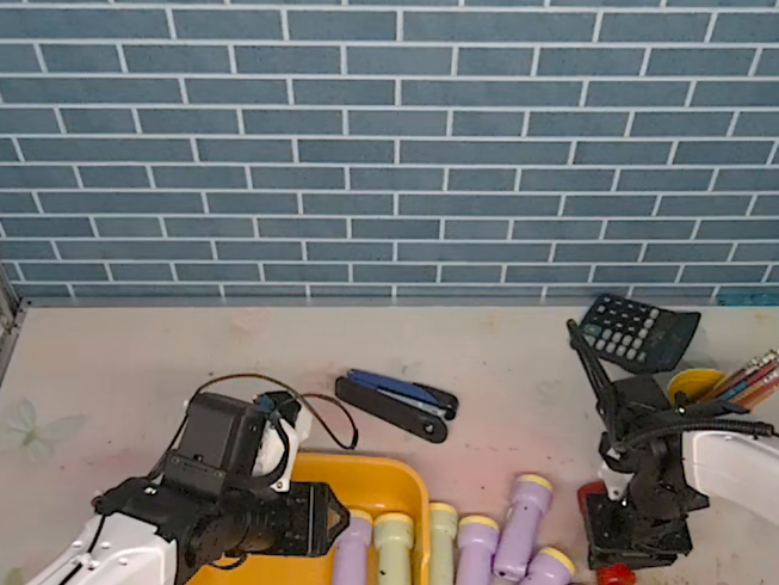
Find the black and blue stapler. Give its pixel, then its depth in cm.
(421, 410), 110.1 cm
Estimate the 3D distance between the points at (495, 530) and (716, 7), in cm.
62.0
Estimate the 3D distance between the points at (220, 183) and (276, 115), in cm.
12.7
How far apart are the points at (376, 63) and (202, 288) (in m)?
0.441
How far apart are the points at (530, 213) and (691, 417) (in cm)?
50.6
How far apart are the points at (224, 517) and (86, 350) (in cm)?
62.3
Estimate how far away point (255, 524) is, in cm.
74.1
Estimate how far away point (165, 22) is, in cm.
96.6
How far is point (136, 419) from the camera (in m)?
1.120
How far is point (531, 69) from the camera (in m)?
1.013
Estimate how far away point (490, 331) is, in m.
1.225
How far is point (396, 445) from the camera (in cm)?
108.9
